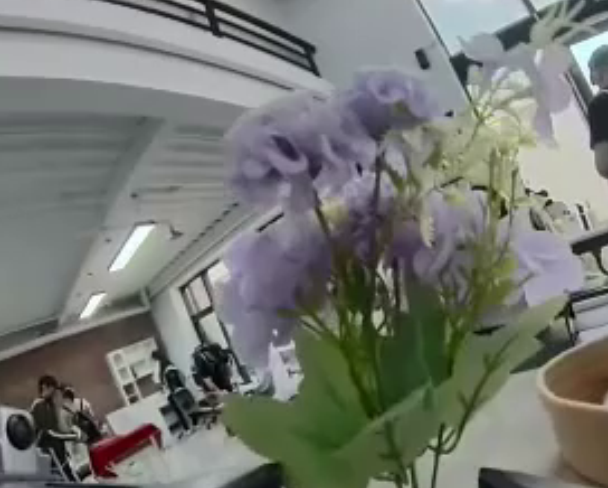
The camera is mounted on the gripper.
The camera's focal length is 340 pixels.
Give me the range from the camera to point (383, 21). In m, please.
3.29
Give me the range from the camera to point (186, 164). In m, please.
3.33
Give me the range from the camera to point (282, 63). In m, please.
2.80
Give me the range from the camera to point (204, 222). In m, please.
4.90
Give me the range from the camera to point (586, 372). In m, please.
0.27
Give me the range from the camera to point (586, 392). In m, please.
0.27
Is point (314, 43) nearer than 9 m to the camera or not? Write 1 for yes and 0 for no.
1
